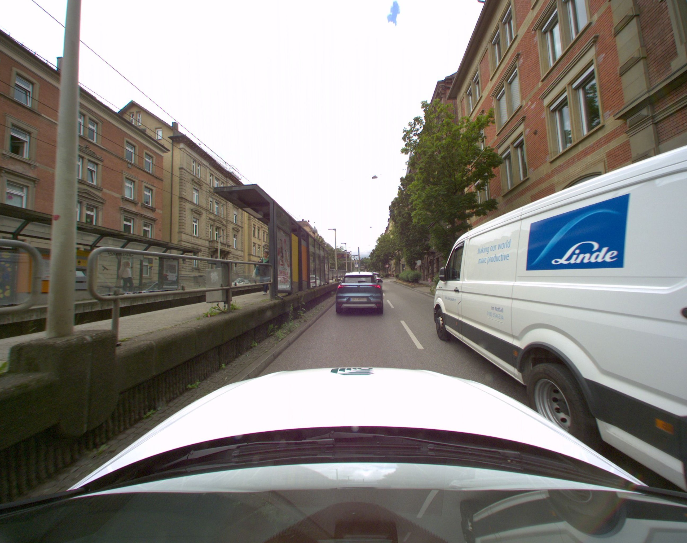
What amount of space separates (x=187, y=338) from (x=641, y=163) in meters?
4.30

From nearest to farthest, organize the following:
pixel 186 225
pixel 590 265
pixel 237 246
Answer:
pixel 590 265 → pixel 186 225 → pixel 237 246

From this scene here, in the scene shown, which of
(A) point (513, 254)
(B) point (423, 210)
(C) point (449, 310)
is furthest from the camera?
(B) point (423, 210)

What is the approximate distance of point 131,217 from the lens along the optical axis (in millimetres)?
23089

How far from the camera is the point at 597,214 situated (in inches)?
76.9

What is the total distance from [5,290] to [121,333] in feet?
36.8

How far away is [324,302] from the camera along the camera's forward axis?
38.3 feet

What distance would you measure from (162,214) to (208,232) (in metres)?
5.79

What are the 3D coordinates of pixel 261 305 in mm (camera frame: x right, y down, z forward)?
(-1768, 720, 5223)

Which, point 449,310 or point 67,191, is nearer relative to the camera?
point 67,191

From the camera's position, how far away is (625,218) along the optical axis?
174 cm

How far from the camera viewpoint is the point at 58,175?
80.7 inches

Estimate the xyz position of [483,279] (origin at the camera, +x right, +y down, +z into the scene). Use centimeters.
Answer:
(196, 13, 372)

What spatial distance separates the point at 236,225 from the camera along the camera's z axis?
136ft

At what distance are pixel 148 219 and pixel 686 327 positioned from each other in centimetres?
3198

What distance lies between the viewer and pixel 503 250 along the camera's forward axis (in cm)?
322

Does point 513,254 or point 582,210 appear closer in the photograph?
point 582,210

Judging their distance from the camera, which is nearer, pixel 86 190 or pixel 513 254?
pixel 86 190

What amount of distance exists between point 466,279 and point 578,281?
2305 mm

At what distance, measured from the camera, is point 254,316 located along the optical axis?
15.7 feet

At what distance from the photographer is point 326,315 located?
9.15 m

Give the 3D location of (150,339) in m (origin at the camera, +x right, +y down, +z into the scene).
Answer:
(-2.01, 0.70, 2.62)

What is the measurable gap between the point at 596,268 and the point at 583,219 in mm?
419
